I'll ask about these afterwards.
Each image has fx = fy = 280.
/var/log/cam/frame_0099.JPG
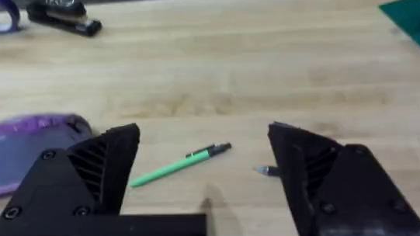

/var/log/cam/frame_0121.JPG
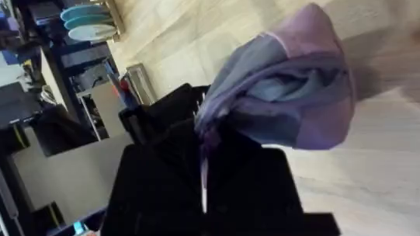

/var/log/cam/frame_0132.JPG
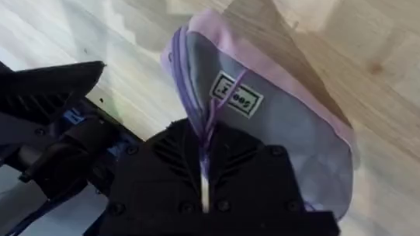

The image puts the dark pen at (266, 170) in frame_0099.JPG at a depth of thirty-seven centimetres.
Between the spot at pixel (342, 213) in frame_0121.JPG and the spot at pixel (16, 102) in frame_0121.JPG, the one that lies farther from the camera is the spot at pixel (16, 102) in frame_0121.JPG.
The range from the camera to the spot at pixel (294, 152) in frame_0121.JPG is thirty-eight centimetres.
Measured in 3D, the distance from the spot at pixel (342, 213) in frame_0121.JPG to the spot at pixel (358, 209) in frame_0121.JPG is three centimetres.
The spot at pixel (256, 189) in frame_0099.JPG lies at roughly thirty-six centimetres from the camera.
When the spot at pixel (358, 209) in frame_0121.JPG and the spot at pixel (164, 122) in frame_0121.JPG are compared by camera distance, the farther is the spot at pixel (358, 209) in frame_0121.JPG.
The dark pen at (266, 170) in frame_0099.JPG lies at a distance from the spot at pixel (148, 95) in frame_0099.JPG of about twenty-two centimetres.
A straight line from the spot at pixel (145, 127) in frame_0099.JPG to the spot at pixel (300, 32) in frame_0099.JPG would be thirty-two centimetres long.
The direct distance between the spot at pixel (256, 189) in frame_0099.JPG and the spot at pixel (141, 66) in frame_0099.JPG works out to twenty-nine centimetres.
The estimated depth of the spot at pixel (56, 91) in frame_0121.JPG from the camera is one hundred ninety-seven centimetres.
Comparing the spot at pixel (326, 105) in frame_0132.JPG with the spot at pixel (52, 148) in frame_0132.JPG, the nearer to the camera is the spot at pixel (326, 105) in frame_0132.JPG.
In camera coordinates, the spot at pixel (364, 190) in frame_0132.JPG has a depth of thirty-three centimetres.
